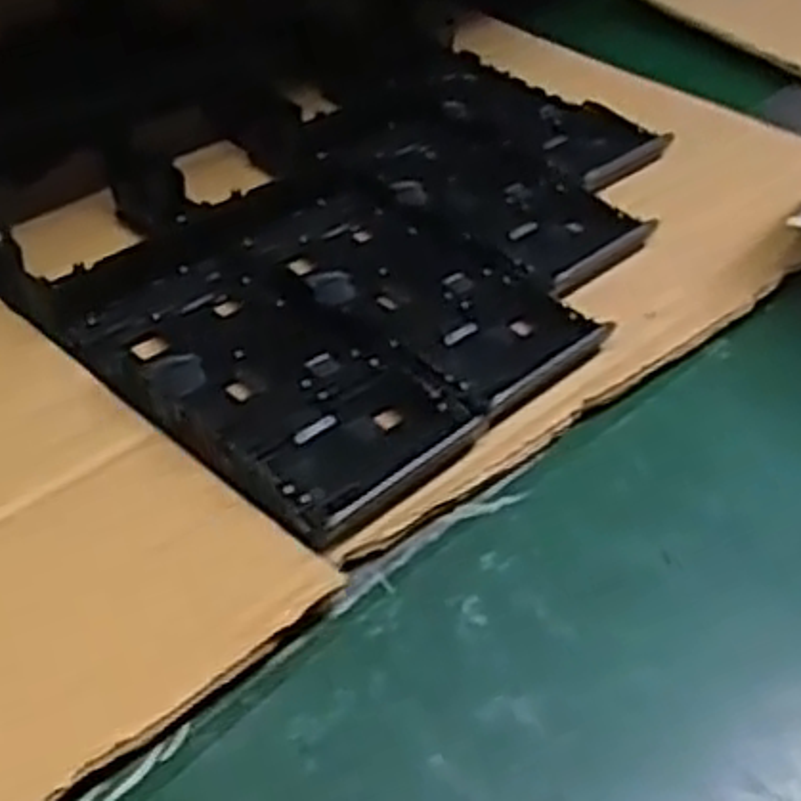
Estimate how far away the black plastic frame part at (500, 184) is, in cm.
52.4
